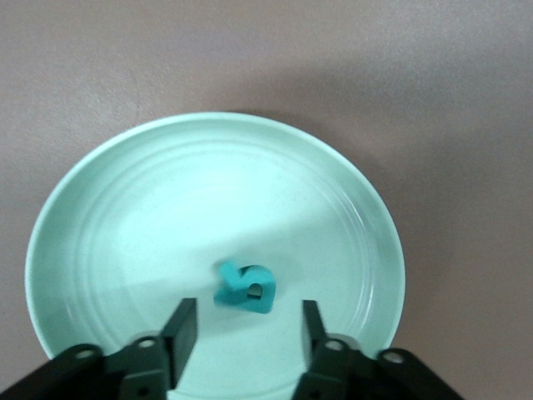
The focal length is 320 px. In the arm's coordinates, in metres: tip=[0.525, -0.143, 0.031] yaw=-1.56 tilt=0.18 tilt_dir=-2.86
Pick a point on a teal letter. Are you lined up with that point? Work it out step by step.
Teal letter: pixel (244, 287)
Spot straight below the gripper: (249, 300)
Gap right in the picture ≈ -0.003 m
Gap up in the picture ≈ 0.008 m
Picture right, in the arm's axes = (cos(yaw), sin(yaw)) = (cos(-1.56), sin(-1.56)) = (0.011, -1.000)
Picture up, in the arm's axes = (-sin(yaw), cos(yaw)) = (1.000, 0.011)
Move = gap right × picture right + gap up × picture up = -0.003 × (0.011, -1.000) + 0.008 × (1.000, 0.011) = (0.008, 0.003) m
New position = tip + move = (0.525, -0.143) + (0.008, 0.003) = (0.533, -0.140) m
Distance to move = √(0.008² + 0.003²) = 0.009 m
Lined up (within 0.02 m)? 0.009 < 0.02, so yes
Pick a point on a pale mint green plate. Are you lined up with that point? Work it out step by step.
Pale mint green plate: pixel (125, 217)
Spot straight below the gripper: (249, 300)
Gap right in the picture ≈ -0.068 m
Gap up in the picture ≈ 0.051 m
Picture right, in the arm's axes = (cos(yaw), sin(yaw)) = (cos(-1.56), sin(-1.56)) = (0.011, -1.000)
Picture up, in the arm's axes = (-sin(yaw), cos(yaw)) = (1.000, 0.011)
Move = gap right × picture right + gap up × picture up = -0.068 × (0.011, -1.000) + 0.051 × (1.000, 0.011) = (0.050, 0.069) m
New position = tip + move = (0.525, -0.143) + (0.050, 0.069) = (0.575, -0.074) m
Distance to move = √(0.050² + 0.069²) = 0.085 m
Lined up (within 0.02 m)? 0.085 ≥ 0.02, so no
